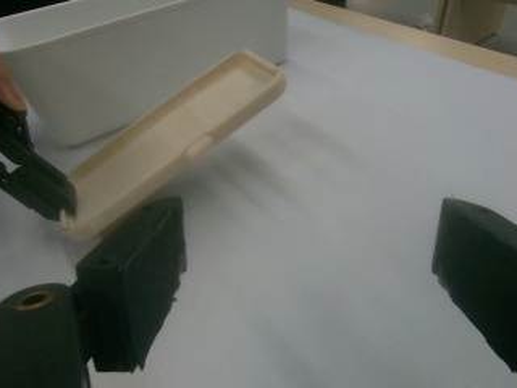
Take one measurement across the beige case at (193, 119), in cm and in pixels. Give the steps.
True size ≈ 17.8 cm
Endpoints: (62, 222), (267, 62)
Size in pixels = √((267 - 62)² + (222 - 62)²) = 260 px
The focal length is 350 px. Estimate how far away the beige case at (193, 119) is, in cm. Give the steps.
Depth = focal length · true size / size in pixels = 350 · 17.8 / 260 = 24.0 cm
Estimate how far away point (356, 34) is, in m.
0.452
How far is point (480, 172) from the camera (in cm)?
25.8
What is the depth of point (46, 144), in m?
0.333
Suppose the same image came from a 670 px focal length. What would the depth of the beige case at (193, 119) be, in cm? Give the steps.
Depth = focal length · true size / size in pixels = 670 · 17.8 / 260 = 45.9 cm
